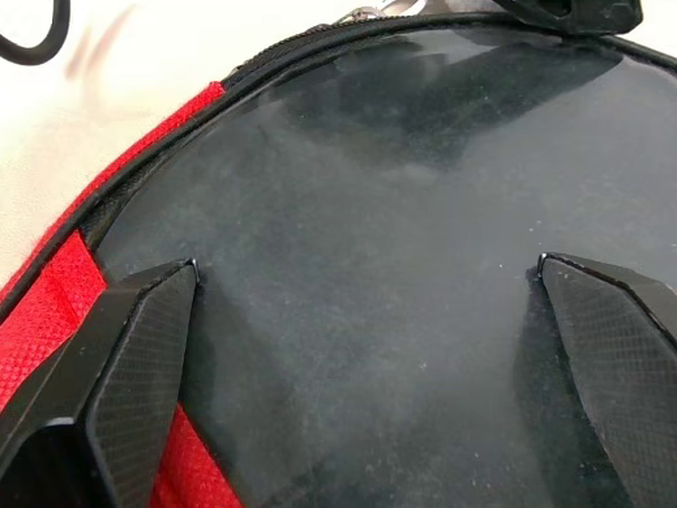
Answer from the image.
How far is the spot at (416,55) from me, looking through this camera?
The spot at (416,55) sits about 5.0 in away.
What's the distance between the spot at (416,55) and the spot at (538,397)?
Roughly 3.3 in.
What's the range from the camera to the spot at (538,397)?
I'd say 3.7 in.
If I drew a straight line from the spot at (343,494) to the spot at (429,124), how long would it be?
~3.1 in
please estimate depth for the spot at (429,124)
I'd say 4.7 in.
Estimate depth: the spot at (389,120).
About 4.7 in from the camera.
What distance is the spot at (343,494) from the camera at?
Depth: 3.4 in.
